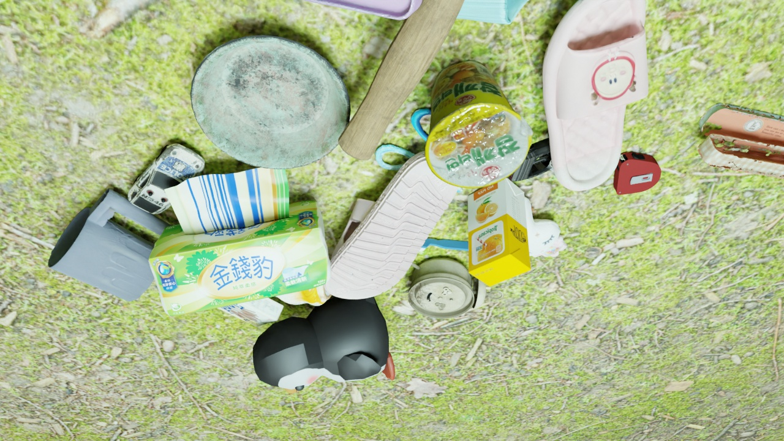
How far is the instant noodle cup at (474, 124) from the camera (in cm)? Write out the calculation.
Opposite edges: (441, 71), (514, 172)
Actual size ≈ 12.5 cm
Apparent size = √((514 − 441)² + (172 − 71)²) = 125 px
Focal length ≈ 560 px
Distance = focal length × actual size / apparent size = 560 × 12.5 / 125 = 56.0 cm
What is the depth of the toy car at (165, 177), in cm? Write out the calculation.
Opposite edges: (192, 150), (139, 207)
Actual size ≈ 9.0 cm
Apparent size = √((192 − 139)² + (207 − 150)²) = 78 px
Distance = focal length × actual size / apparent size = 560 × 9.0 / 78 = 64.6 cm
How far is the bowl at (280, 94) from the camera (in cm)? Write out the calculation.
Opposite edges: (190, 101), (349, 101)
Actual size ≈ 16.3 cm
Apparent size = 349 − 190 = 159 px
Distance = focal length × actual size / apparent size = 560 × 16.3 / 159 = 57.4 cm
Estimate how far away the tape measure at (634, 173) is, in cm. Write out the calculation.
Opposite edges: (614, 173), (660, 173)
Actual size ≈ 5.7 cm
Apparent size = 660 − 614 = 46 px
Distance = focal length × actual size / apparent size = 560 × 5.7 / 46 = 69.4 cm
